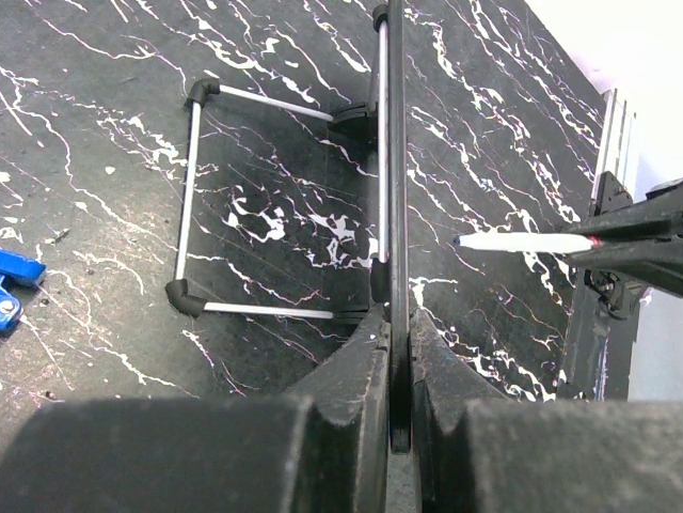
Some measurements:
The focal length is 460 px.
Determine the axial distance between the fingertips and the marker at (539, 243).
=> 8 centimetres.
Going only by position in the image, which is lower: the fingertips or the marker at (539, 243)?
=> The fingertips.
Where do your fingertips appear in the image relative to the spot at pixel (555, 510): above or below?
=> Above.
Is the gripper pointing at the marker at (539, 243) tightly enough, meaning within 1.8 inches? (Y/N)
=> N.
